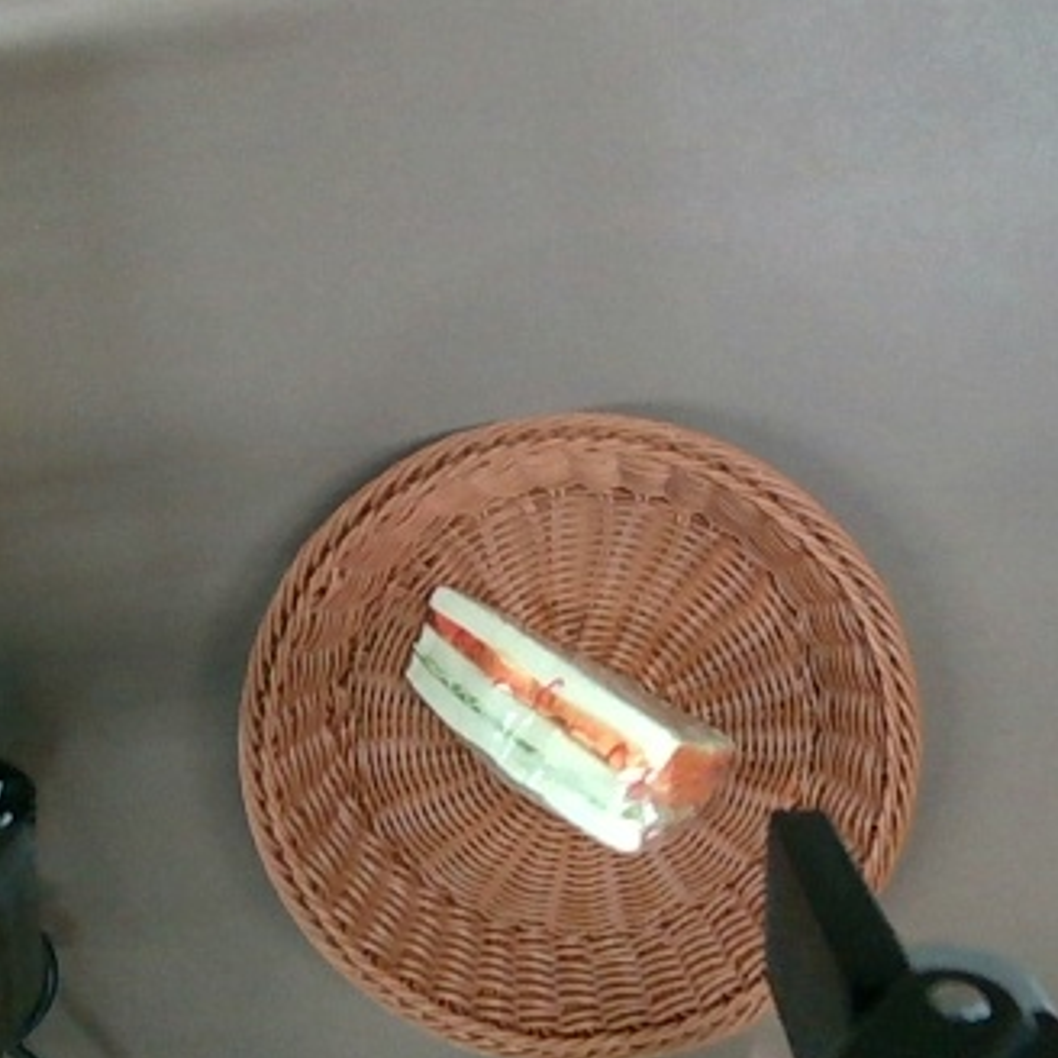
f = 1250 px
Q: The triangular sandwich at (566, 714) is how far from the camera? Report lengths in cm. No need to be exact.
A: The triangular sandwich at (566, 714) sits about 52 centimetres away.
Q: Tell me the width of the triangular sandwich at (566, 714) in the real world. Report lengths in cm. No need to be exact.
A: 6 centimetres wide.
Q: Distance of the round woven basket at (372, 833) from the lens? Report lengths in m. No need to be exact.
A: Around 0.58 metres.
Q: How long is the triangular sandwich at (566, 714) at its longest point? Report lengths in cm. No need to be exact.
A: around 15 centimetres
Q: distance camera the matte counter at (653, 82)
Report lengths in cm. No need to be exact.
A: I'd say 55 centimetres.
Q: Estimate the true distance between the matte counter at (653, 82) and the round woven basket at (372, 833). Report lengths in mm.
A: Around 366 millimetres.
